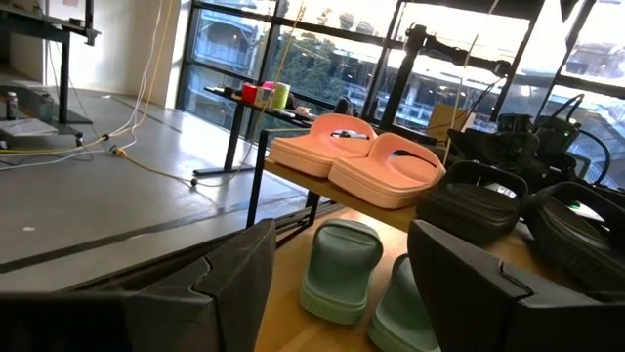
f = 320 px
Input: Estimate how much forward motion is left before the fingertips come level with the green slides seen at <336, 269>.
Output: 24.8 cm.
